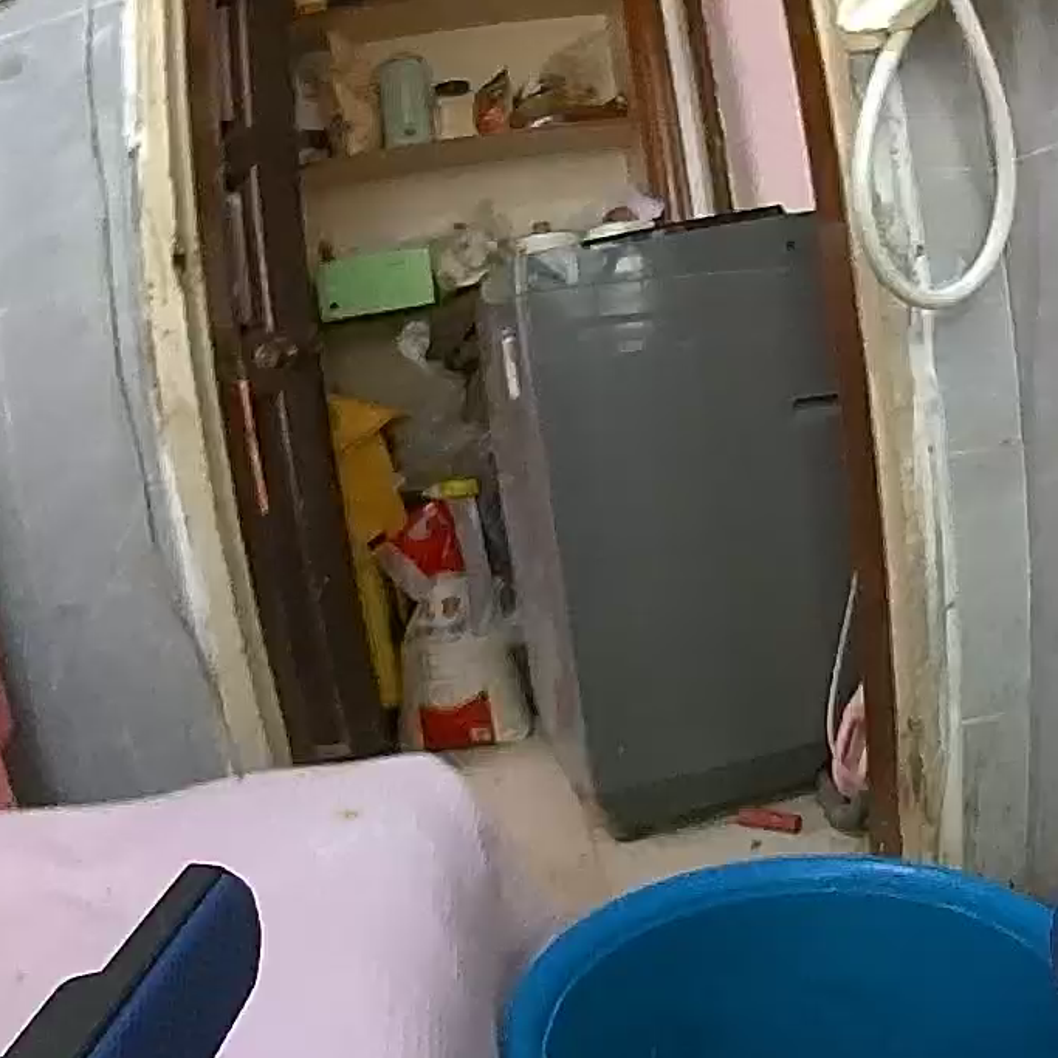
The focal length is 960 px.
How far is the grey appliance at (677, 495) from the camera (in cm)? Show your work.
Real size ~ 83.6 cm
Edges: (643, 231), (718, 807)
Size in pixels = sqrt((718 - 643)**2 + (807 - 231)**2) = 581 px
Depth = focal length * real size / size in pixels = 960 * 83.6 / 581 = 138.1 cm
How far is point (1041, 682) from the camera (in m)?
0.98
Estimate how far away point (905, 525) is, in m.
0.98
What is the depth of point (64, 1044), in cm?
6.8
